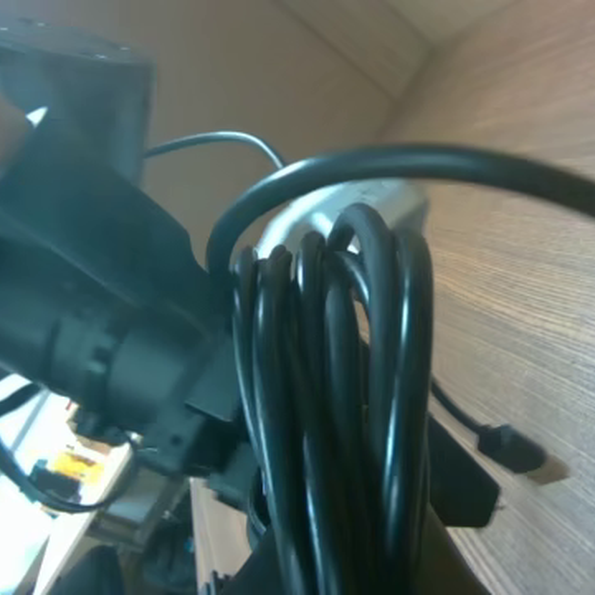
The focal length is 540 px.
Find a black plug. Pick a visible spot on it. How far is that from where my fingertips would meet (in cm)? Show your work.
Where the fingertips would meet: at (362, 493), depth ≈ 9.5 cm
Black plug: at (506, 445), depth ≈ 30.2 cm
Forward = object depth - fingertip depth = 30.2 - 9.5 = 20.7 cm
Right of the fingertips ≈ 8.1 cm
Down from the fingertips ≈ 4.9 cm
Total distance = √(forward² + right² + down²) = √(20.7² + 8.1² + 4.9²) = 22.8 cm
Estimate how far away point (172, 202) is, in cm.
84.2
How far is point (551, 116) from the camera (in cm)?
47.9
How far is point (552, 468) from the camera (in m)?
0.29
